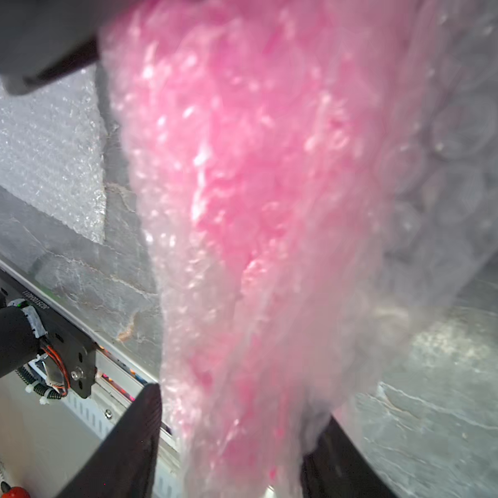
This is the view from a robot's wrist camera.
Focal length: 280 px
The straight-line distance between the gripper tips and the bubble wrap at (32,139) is 10 in.
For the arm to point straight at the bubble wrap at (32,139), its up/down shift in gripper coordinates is 2 in up.
